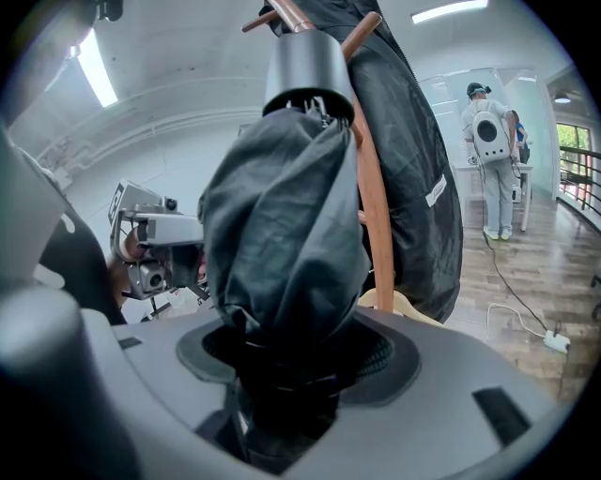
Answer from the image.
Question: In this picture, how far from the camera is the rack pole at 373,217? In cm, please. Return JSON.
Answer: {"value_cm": 18.0}

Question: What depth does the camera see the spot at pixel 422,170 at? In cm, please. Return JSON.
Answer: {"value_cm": 12.5}

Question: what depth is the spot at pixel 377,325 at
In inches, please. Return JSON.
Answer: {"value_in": 2.6}

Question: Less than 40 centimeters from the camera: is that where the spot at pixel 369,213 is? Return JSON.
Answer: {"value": true}

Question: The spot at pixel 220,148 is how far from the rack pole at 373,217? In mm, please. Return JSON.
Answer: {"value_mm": 3727}

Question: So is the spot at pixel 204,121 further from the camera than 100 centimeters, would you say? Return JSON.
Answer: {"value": true}

